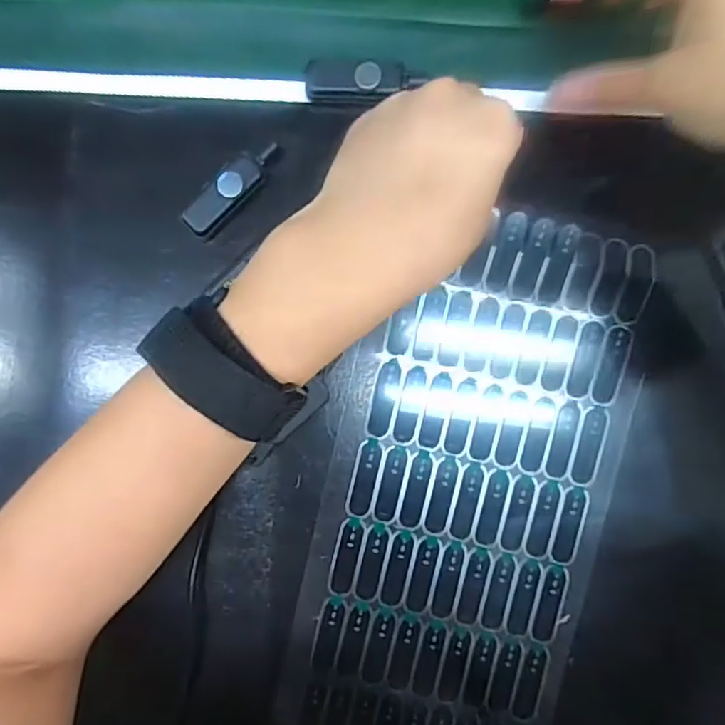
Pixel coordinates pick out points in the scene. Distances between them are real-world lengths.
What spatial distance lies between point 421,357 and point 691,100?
14.6 cm

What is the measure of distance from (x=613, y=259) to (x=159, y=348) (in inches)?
8.76

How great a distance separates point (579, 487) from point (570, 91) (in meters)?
0.185

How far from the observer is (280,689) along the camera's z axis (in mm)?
285

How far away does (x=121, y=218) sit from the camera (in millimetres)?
285

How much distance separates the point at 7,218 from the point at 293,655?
0.872 feet

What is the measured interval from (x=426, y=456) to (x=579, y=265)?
0.118 m

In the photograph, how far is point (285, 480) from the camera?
11.25 inches

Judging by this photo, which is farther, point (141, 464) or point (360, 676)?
point (360, 676)

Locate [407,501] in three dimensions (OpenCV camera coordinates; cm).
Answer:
(2.2, 7.1, 29.2)

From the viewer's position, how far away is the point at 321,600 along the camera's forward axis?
28.8 centimetres

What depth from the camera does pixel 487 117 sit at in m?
0.204

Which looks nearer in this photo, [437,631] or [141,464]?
[141,464]

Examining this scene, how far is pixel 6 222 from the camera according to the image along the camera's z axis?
0.274m

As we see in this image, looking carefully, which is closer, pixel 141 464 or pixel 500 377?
pixel 141 464

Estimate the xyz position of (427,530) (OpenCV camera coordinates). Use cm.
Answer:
(3.2, 8.6, 29.3)

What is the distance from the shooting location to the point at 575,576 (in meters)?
0.300

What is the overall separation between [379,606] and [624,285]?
0.200 m

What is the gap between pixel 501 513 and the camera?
0.974 feet

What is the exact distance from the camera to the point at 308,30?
0.925 ft

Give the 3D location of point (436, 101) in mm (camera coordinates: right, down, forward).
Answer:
(25, -91, 207)
